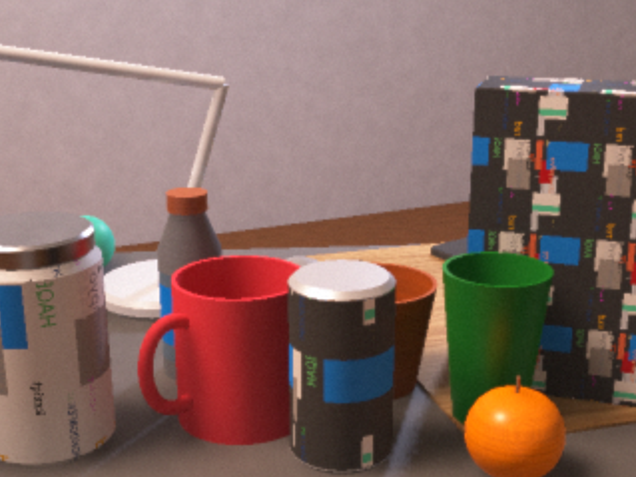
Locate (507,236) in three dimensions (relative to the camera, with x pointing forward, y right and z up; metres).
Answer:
(0.702, 0.131, 0.001)

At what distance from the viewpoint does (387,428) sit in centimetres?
63.2

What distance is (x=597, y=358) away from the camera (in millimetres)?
707

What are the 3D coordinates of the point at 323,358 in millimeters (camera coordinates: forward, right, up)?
(602, 4, -72)

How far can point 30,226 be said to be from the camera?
632 millimetres

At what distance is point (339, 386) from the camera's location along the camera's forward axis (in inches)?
23.82

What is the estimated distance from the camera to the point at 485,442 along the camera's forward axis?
59.9cm

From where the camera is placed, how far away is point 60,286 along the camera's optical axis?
603mm

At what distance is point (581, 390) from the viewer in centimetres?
71.7

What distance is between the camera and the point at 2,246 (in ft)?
1.946

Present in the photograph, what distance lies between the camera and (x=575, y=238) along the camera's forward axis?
688 millimetres
